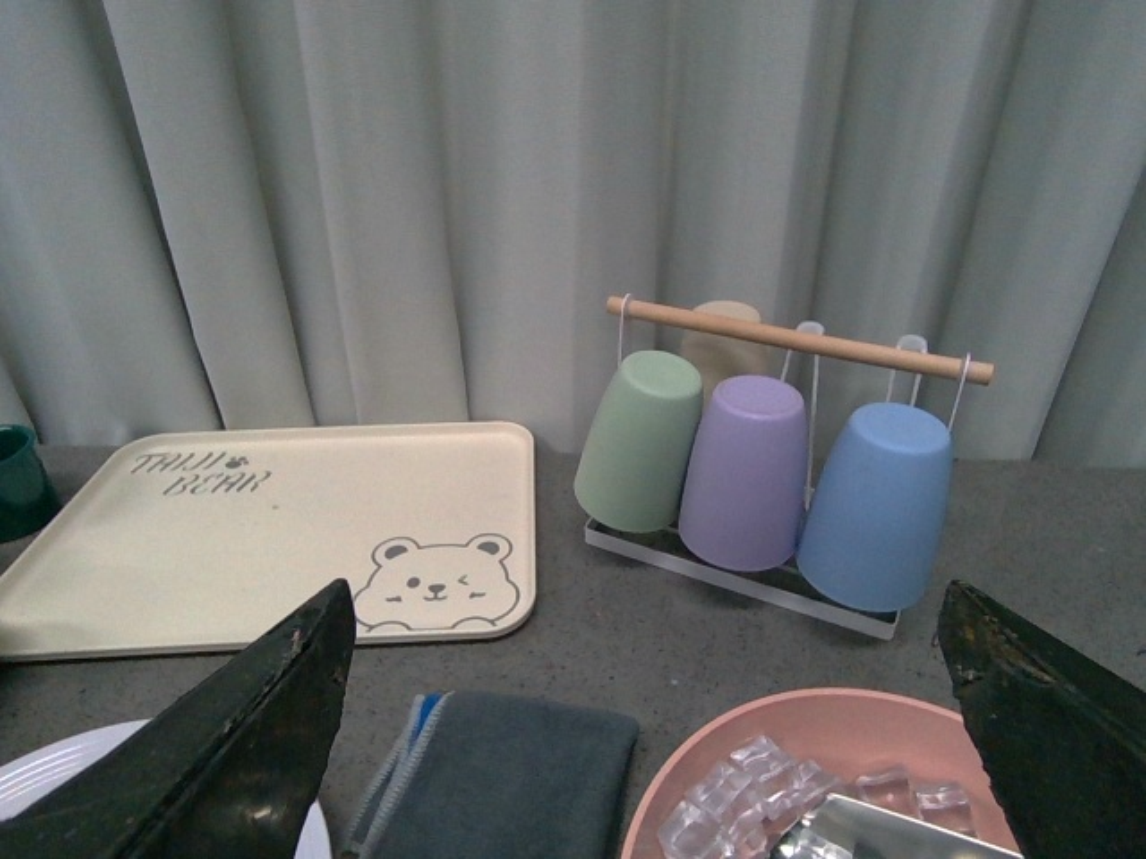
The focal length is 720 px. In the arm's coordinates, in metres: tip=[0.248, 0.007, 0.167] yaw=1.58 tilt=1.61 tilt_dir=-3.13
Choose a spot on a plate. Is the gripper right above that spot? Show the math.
Plate: pixel (45, 768)
Going straight down, the gripper lands: below the image
Error right in the image ~ -0.291 m
Error up in the image ~ 0.165 m
Image right, in the arm's axes = (cos(yaw), sin(yaw)) = (cos(1.58), sin(1.58)) = (-0.009, 1.000)
Image up, in the arm's axes = (-sin(yaw), cos(yaw)) = (-1.000, -0.009)
Move = error right * image right + error up * image up = -0.291 * (-0.009, 1.000) + 0.165 * (-1.000, -0.009) = (-0.162, -0.292) m
New position = tip + move = (0.248, 0.007) + (-0.162, -0.292) = (0.086, -0.285) m
Distance to move = sqrt((-0.162)**2 + (-0.292)**2) = 0.334 m
Lined up (within 0.02 m)? 0.334 >= 0.02, so no
